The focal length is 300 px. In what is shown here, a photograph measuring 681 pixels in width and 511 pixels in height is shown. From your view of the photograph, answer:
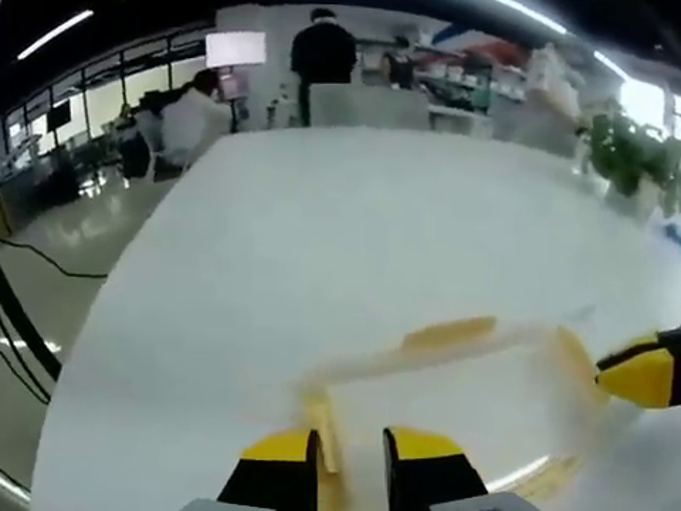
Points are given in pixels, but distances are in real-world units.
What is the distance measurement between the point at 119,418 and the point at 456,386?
204 mm

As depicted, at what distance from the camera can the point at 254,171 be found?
497 millimetres

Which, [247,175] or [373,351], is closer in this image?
[373,351]

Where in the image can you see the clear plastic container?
[454,402]

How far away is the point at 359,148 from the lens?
0.65 meters

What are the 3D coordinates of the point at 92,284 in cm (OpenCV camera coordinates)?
(-179.3, 14.6, 162.0)

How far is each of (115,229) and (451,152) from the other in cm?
290.3

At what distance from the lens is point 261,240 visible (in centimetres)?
29.1

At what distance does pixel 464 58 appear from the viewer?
3.76 metres

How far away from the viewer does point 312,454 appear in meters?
0.08

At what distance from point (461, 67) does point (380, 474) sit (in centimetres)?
547.4

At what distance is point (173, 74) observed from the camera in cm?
369.0

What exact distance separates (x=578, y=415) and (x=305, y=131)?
94.9 centimetres

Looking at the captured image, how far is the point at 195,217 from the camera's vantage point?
34.3 cm

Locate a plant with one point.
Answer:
(632, 161)

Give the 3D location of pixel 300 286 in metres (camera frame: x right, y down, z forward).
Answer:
(-0.031, 0.023, 0.231)

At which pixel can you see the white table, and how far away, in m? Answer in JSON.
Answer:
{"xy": [355, 217], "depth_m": 0.332}

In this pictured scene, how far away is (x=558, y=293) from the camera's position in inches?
8.90

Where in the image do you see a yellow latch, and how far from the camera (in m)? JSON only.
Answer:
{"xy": [451, 332], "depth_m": 0.189}

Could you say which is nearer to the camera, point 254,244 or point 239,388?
point 239,388

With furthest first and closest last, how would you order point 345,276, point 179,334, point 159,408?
1. point 345,276
2. point 179,334
3. point 159,408
